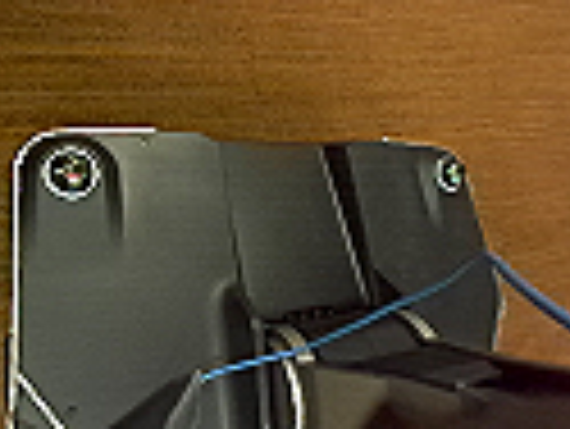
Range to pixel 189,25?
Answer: ~83.9cm.
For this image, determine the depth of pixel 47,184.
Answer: ~40.7cm.
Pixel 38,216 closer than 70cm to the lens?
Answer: Yes.
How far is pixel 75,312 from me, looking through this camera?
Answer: ~39.7cm.
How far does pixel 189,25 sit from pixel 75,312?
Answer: ~65.8cm.
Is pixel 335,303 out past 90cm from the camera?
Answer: No.
